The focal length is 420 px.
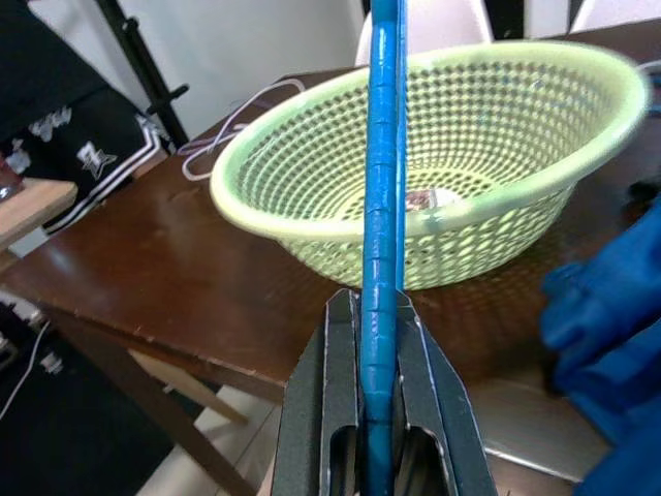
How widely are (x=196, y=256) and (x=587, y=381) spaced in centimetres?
34.8

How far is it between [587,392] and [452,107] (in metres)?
0.295

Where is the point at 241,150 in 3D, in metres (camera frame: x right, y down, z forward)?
(-0.080, -0.083, 0.364)

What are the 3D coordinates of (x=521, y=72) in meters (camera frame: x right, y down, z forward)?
(0.160, -0.148, 0.358)

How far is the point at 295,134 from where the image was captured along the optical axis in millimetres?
413

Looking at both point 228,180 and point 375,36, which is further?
point 228,180

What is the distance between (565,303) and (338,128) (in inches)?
11.17

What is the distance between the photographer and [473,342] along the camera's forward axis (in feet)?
0.796

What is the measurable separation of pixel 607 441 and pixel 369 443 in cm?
17.0

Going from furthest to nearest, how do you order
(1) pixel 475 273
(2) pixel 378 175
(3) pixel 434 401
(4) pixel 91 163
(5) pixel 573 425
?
(4) pixel 91 163
(1) pixel 475 273
(5) pixel 573 425
(2) pixel 378 175
(3) pixel 434 401

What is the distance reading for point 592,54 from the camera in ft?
0.991

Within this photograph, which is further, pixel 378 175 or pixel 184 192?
pixel 184 192

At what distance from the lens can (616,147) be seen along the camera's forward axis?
0.207 meters

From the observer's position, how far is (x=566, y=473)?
180 mm

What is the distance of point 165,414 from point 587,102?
73.3 centimetres

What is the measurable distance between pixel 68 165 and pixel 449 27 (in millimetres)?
834

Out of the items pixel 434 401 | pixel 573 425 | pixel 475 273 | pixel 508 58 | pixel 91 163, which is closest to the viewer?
pixel 434 401

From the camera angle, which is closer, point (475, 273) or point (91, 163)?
point (475, 273)

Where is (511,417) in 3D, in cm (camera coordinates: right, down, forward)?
(8.7, 8.4, 20.5)

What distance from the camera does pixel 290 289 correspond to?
1.098 feet

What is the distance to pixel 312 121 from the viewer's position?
42.5 centimetres

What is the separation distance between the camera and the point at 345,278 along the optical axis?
11.35 inches

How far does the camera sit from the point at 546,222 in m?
0.254
